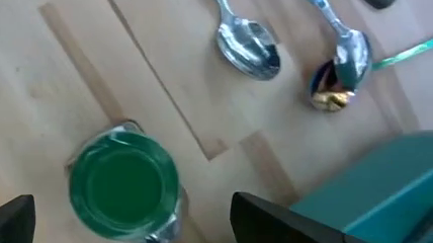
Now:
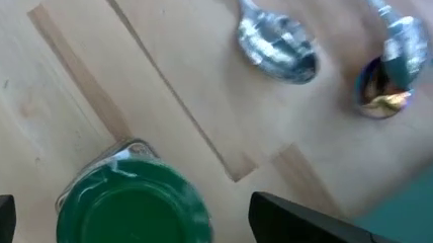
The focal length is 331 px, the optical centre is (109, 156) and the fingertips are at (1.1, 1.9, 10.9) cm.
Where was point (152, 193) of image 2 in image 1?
[141, 155]
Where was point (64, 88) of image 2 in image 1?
[68, 75]
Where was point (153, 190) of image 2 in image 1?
[142, 156]
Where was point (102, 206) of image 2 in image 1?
[104, 164]
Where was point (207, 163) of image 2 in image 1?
[186, 142]
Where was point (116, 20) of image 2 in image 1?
[115, 19]
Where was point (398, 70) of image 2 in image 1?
[346, 72]
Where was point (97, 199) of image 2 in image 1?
[101, 159]
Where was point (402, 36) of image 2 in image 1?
[350, 45]
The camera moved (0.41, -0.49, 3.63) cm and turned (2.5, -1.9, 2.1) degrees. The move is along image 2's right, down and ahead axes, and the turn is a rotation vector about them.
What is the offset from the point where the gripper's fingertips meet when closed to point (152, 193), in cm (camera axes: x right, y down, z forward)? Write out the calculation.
Same point in image 1: (141, 155)
Lens distortion: small
With the camera's turn undone = (141, 155) rotated by (-2.5, 1.9, -2.1) degrees = (152, 168)
Shift in y = 168 - 193 = -25 px
Pixels from centre = 168 - 156 = 12 px
Depth = (focal length × move down - pixels from centre × move ahead) / shift = (331 × (-0.49) - 12 × 3.63) / (-25) = (-162.19 - 43.56) / (-25) = -205.75 / (-25) = 8.2 cm
Right of the camera = (x - centre x) × depth / focal length = (152 - 109) × 8.2 / 331 = 1.1 cm
Down from the camera = (y - centre y) × depth / focal length = (193 - 156) × 8.2 / 331 = 0.9 cm
Offset = (right, down, depth) - fingertips = (1.1, 0.9, 8.2) - (1.1, 1.9, 10.9) = (0.0, -1.0, -2.7) cm
Would closing now pinch that exact spot? maybe
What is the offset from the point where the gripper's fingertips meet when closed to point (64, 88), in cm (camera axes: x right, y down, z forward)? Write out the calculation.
Same point in image 1: (68, 75)
Lens distortion: small
With the camera's turn undone = (68, 75) rotated by (-2.5, 1.9, -2.1) degrees = (77, 92)
Shift in x = 77 - 64 = 13 px
Pixels from centre = 77 - 109 = -32 px
Depth = (focal length × move right - pixels from centre × move ahead) / shift = (331 × 0.41 - (-32) × 3.63) / 13 = (135.71 - (-116.16)) / 13 = 251.87 / 13 = 19.4 cm
Right of the camera = (x - centre x) × depth / focal length = (64 - 109) × 19.4 / 331 = -2.6 cm
Down from the camera = (y - centre y) × depth / focal length = (88 - 156) × 19.4 / 331 = -4.0 cm
Offset = (right, down, depth) - fingertips = (-2.6, -4.0, 19.4) - (1.1, 1.9, 10.9) = (-3.7, -5.9, 8.5) cm
Would closing now pinch that exact spot? no
